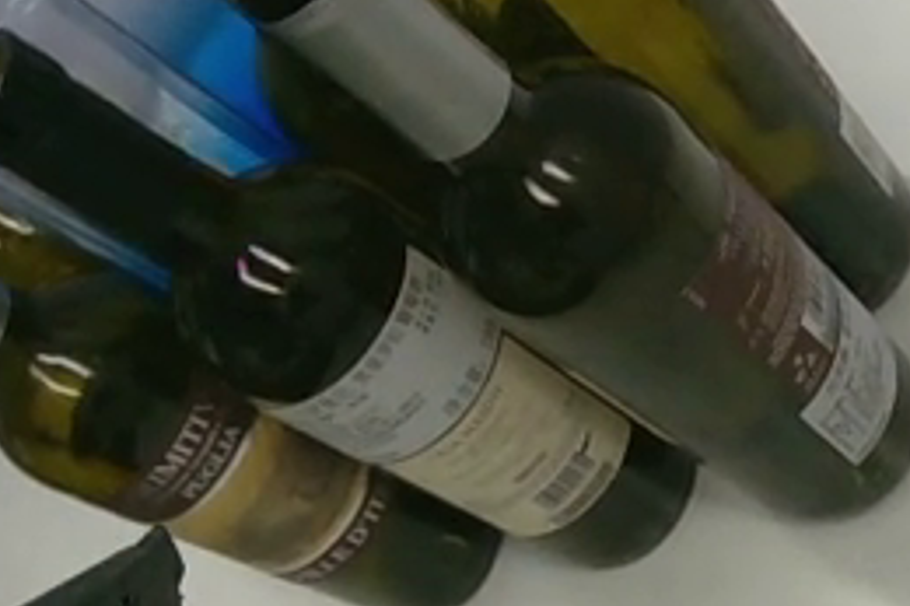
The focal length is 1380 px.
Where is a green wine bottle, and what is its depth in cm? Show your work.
Position in the image: (600, 225)
Edge pixels: (480, 288), (659, 101)
Span in pixels = √((659 - 480)² + (288 - 101)²) = 259 px
Real span ≈ 6.6 cm
Depth = focal length × real span / span in pixels = 1380 × 6.6 / 259 = 35.2 cm
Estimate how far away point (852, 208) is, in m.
0.47
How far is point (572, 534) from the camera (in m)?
0.50
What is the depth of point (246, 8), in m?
0.28
